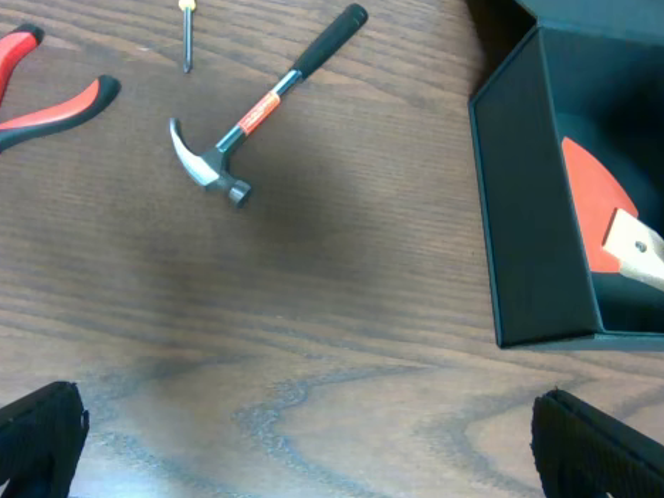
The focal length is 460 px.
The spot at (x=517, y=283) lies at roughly 27.7 centimetres from the camera.
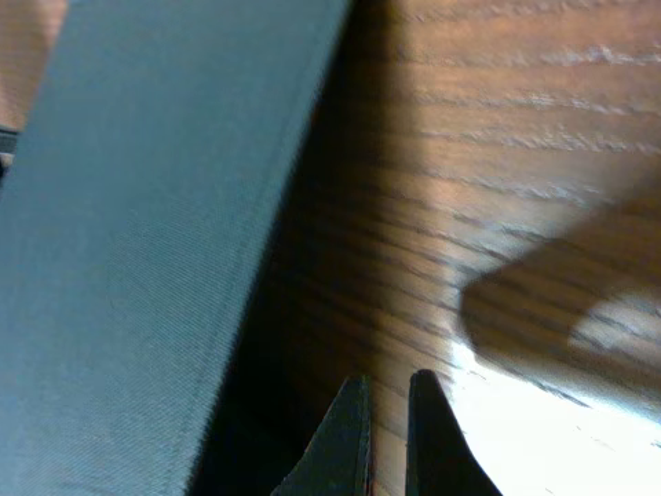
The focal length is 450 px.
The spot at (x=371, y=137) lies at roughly 11.2 centimetres from the camera.
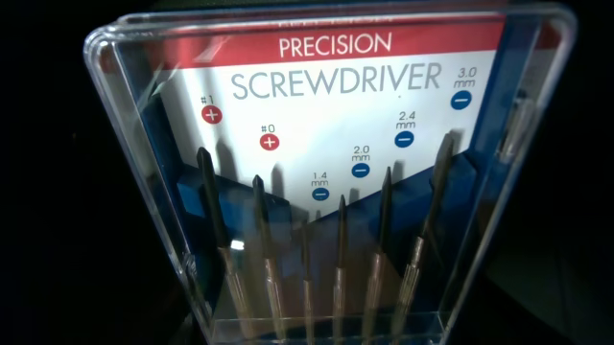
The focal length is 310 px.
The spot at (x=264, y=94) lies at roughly 6.1 centimetres from the camera.
